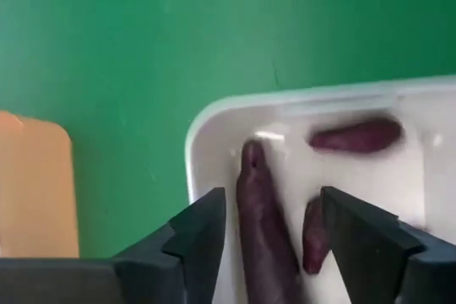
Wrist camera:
The z-distance from the camera to the eggplants at (261, 220) is 178 mm.
From the hand camera's perspective, the eggplants at (261, 220) is offset from the gripper centerline by 45 mm down.
